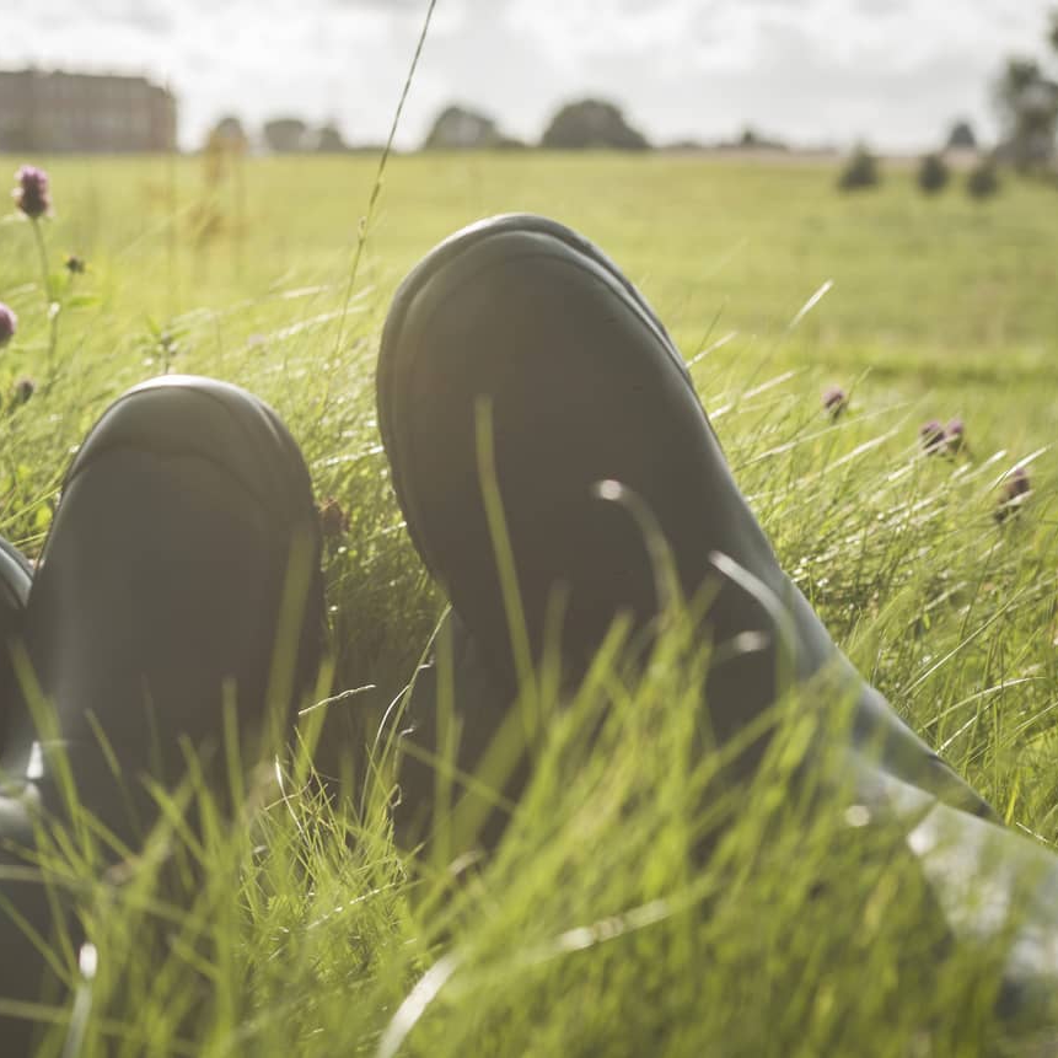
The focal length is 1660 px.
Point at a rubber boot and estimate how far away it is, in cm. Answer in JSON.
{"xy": [552, 457], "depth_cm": 52.4}
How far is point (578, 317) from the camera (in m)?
0.550
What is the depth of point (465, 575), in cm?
52.6
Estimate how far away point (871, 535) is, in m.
0.646
